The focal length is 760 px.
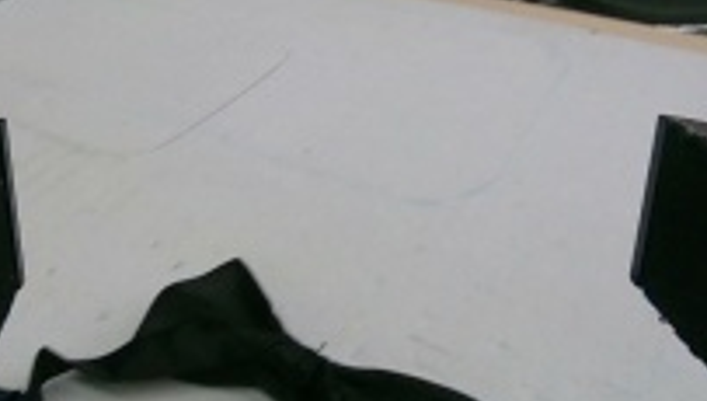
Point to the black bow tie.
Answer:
(301,399)

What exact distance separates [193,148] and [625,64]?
0.226 m

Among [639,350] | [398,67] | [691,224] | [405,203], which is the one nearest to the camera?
[691,224]

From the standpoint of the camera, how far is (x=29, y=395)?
0.658ft

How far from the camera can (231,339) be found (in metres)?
0.215

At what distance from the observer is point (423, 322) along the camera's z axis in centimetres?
24.7

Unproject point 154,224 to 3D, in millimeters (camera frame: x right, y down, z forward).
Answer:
(-75, 9, 280)

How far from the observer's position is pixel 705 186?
0.097m

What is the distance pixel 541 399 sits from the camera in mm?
226

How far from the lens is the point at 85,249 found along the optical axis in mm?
267

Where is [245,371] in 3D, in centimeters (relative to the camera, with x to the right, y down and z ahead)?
(-3.1, 4.7, 21.5)

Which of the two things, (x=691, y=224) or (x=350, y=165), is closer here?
(x=691, y=224)

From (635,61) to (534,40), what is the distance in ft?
0.168

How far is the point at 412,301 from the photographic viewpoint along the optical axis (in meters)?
0.254

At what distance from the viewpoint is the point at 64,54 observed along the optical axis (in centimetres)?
39.9

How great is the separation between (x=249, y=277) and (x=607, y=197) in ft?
0.488

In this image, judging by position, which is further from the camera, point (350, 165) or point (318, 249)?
point (350, 165)

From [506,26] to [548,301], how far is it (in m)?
0.224
